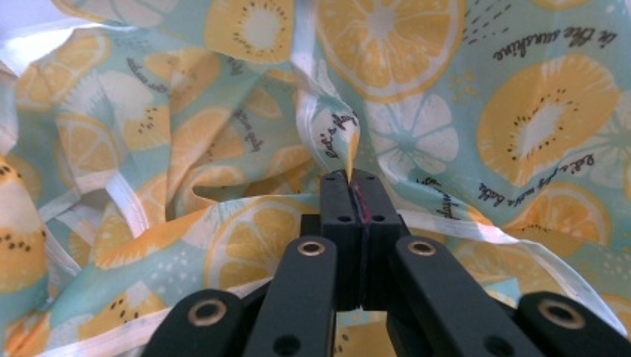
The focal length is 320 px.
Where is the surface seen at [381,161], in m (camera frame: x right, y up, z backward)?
(0.033, 0.009, -0.163)

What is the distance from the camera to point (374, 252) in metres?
0.083

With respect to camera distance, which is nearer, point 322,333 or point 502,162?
point 322,333

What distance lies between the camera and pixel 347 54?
0.152 m

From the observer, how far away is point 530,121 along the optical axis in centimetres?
15.2

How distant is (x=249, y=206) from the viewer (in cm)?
11.5

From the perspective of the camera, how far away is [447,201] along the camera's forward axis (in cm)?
15.8

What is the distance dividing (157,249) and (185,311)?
0.056 meters

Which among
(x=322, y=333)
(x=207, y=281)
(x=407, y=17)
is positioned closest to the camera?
(x=322, y=333)

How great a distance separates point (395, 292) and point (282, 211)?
4.9 centimetres

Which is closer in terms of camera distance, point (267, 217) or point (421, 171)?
point (267, 217)

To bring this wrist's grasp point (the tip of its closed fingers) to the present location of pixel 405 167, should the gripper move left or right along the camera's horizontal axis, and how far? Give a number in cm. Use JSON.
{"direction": "right", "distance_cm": 3.6}

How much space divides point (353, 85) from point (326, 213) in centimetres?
8.9

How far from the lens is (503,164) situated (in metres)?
0.160

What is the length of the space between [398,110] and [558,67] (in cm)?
7.2

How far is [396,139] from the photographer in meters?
0.162

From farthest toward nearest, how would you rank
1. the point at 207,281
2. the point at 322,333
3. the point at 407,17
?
the point at 407,17
the point at 207,281
the point at 322,333

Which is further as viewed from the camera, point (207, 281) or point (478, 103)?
point (478, 103)

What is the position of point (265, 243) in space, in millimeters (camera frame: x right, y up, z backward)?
(-16, -21, -104)

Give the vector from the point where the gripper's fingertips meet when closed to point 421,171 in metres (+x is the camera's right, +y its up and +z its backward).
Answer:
(0.045, 0.011, -0.052)

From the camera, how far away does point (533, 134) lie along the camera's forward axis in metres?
0.154

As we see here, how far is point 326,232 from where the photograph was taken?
0.082 metres

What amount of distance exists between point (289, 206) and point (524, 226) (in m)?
0.131

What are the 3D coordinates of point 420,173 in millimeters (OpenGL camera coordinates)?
(54, 3, -166)

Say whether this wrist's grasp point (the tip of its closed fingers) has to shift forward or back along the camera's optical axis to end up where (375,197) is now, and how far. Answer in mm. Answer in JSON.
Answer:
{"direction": "back", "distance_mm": 18}

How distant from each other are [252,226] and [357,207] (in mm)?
38

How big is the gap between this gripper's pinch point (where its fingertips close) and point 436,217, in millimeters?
61
